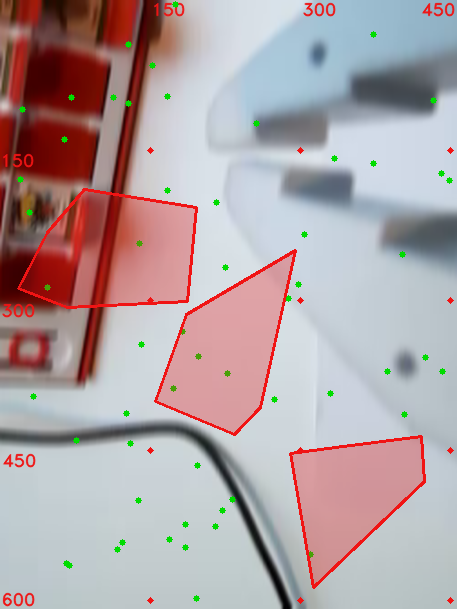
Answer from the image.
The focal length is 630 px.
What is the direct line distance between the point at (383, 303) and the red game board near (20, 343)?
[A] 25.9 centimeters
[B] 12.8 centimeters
A
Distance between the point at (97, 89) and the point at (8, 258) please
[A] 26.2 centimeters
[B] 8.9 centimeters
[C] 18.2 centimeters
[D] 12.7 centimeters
B
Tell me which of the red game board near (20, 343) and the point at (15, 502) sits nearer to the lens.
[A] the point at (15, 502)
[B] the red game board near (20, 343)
B
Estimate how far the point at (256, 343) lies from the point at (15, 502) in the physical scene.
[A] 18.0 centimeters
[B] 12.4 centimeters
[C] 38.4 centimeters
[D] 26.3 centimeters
A
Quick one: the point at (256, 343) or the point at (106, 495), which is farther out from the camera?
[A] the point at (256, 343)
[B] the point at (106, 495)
B
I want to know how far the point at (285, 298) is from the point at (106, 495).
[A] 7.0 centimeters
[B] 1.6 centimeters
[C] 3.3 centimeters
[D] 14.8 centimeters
D
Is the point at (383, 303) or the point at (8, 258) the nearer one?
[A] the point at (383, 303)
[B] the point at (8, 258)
A
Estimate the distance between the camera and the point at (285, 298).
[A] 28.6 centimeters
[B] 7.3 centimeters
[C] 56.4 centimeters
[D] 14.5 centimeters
A
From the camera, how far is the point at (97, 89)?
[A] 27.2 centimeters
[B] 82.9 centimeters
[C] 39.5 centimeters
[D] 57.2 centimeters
A
